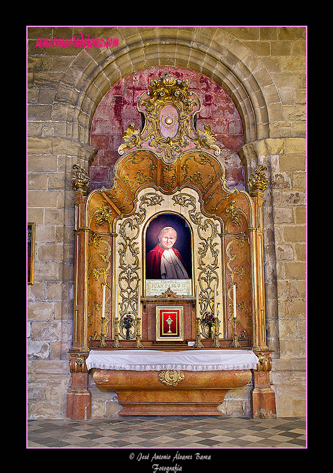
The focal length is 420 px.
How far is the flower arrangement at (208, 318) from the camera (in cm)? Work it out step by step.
Edges: (208, 312), (208, 326)
Real size ≈ 20.3 cm
Size in the image = 326 − 312 = 14 px
Distance = focal length × real size ÷ size in the image = 420 × 20.3 ÷ 14 = 609.0 cm
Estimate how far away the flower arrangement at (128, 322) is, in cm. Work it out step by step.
Edges: (128, 314), (128, 328)
Real size ≈ 21.6 cm
Size in the image = 328 − 314 = 14 px
Distance = focal length × real size ÷ size in the image = 420 × 21.6 ÷ 14 = 648.0 cm
